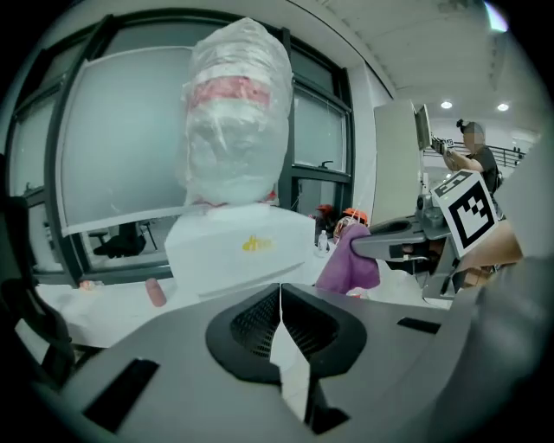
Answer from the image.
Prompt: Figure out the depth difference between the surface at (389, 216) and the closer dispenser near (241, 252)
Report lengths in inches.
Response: 32.1

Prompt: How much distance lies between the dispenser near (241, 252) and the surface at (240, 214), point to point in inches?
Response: 3.4

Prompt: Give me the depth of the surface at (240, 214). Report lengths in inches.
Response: 10.5

